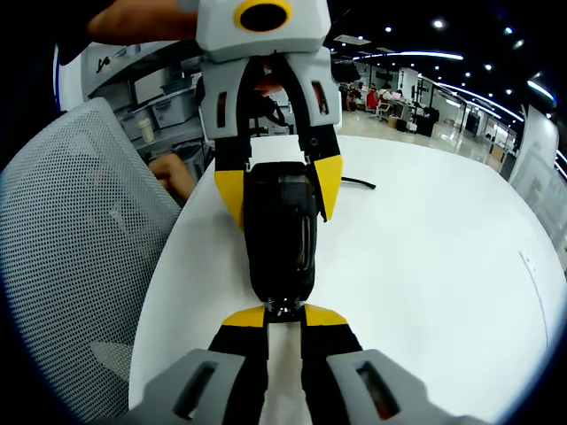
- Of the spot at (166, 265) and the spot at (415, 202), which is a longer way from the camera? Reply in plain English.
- Of the spot at (166, 265) and the spot at (415, 202), the more distant from the viewpoint is the spot at (415, 202).
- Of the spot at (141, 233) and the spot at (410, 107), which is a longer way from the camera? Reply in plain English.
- Of the spot at (141, 233) and the spot at (410, 107), the more distant from the viewpoint is the spot at (410, 107).
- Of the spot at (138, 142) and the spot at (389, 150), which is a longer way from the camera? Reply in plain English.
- Of the spot at (138, 142) and the spot at (389, 150), the more distant from the viewpoint is the spot at (138, 142).
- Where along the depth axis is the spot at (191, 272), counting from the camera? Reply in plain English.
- The distance from the camera to the spot at (191, 272) is 15.3 cm.
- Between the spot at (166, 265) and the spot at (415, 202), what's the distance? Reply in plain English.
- Straight-line distance, the spot at (166, 265) to the spot at (415, 202): 32.8 cm.
